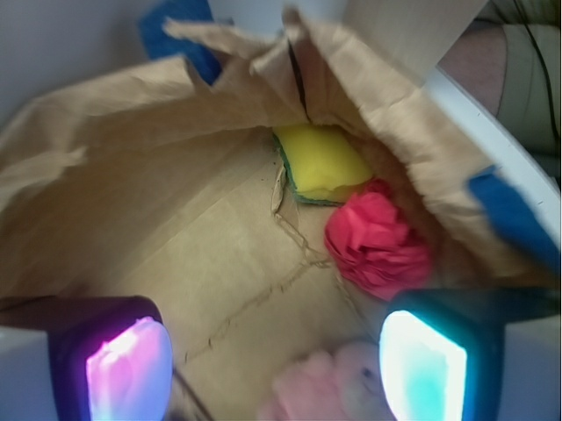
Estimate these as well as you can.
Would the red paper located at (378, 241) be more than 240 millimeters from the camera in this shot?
No.

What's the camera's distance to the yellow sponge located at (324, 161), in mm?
154 millimeters.

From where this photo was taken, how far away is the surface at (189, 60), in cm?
9.1 centimeters.

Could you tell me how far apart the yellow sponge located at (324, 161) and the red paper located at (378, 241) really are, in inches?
1.9 inches.

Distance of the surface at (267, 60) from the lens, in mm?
77 millimeters.

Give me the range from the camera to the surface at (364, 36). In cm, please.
19.8 centimeters.

